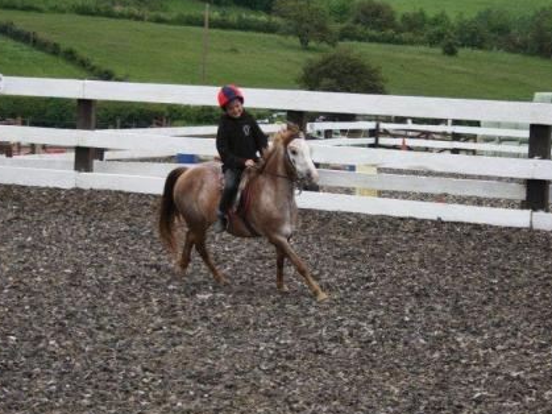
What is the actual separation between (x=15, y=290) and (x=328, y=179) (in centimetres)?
555

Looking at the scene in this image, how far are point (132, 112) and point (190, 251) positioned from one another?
39.5 meters

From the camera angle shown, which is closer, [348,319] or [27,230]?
[348,319]

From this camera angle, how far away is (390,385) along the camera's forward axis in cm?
752

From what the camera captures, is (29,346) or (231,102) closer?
(29,346)

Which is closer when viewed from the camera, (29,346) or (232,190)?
(29,346)

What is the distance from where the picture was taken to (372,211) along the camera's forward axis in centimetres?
1448

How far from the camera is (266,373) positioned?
25.3 feet

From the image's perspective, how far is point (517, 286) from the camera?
1075cm

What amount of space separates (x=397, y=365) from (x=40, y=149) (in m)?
19.2

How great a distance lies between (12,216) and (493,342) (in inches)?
279

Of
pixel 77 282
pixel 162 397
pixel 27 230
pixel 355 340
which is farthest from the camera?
pixel 27 230

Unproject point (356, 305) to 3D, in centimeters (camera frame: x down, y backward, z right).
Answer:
(85, -980, 69)

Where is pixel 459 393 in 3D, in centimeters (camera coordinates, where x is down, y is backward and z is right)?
(121, -736, 119)

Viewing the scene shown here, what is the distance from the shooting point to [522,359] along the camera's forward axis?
826cm

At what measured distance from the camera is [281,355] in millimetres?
8187

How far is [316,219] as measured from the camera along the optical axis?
46.6 feet

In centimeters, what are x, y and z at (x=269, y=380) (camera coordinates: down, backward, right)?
(116, -755, -4)

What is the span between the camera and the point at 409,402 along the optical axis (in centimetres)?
715

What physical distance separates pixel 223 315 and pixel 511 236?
513 cm

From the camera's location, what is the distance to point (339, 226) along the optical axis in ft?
45.5

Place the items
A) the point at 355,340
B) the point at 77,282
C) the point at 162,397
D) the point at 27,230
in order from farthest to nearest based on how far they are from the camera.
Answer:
1. the point at 27,230
2. the point at 77,282
3. the point at 355,340
4. the point at 162,397

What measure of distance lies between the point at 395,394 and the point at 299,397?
64 centimetres
